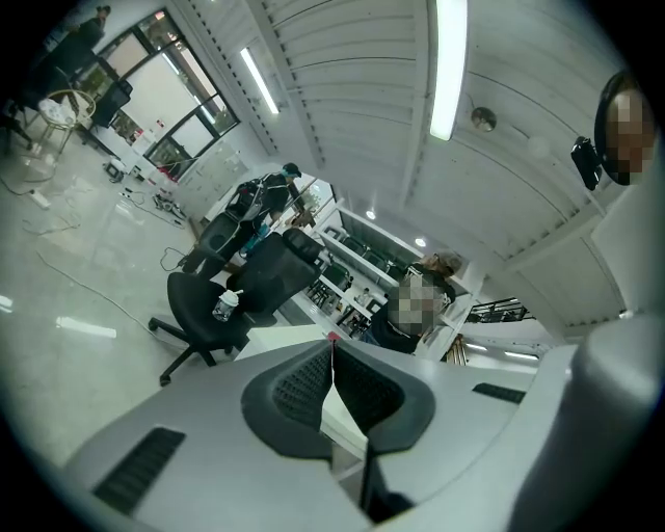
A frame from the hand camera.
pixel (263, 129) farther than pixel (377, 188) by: 0.51 meters
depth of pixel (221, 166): 3.00 meters
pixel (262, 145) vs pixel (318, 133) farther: pixel (262, 145)
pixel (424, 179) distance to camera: 1.98 meters
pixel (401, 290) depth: 1.11 meters
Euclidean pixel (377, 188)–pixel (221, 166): 3.68 meters
